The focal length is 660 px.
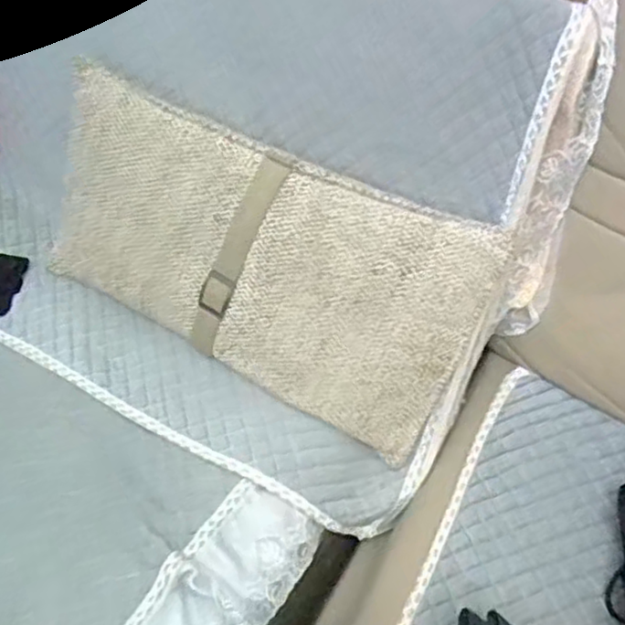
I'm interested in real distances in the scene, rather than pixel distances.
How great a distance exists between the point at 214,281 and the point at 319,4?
35.7 centimetres

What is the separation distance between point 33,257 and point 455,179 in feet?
2.103

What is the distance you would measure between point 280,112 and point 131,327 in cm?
36.0

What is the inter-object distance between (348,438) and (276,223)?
0.273 meters

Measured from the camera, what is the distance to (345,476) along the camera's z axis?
0.791 m

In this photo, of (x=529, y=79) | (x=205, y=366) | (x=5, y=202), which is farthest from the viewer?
(x=5, y=202)

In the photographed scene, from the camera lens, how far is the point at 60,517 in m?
0.777

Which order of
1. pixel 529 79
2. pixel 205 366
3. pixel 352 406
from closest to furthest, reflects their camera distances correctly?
pixel 529 79
pixel 352 406
pixel 205 366

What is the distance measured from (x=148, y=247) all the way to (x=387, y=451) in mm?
406

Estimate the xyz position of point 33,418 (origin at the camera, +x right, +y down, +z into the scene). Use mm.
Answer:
(-361, 138, 857)

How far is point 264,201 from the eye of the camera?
2.575 ft

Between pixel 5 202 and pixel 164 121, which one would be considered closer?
pixel 164 121

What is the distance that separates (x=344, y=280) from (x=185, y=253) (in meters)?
0.217

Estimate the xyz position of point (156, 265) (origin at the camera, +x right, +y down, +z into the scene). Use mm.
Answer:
(-205, -62, 871)

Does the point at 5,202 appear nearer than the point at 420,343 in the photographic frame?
No

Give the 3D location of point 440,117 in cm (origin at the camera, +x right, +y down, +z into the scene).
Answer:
(14.9, -22.6, 76.8)

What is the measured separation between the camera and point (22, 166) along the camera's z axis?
1065 millimetres

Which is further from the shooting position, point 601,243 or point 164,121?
point 164,121

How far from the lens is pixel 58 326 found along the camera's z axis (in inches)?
36.41

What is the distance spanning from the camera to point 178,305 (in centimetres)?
85.9

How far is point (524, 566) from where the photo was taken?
687 mm

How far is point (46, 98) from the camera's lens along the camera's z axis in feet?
3.483

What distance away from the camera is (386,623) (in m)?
0.704
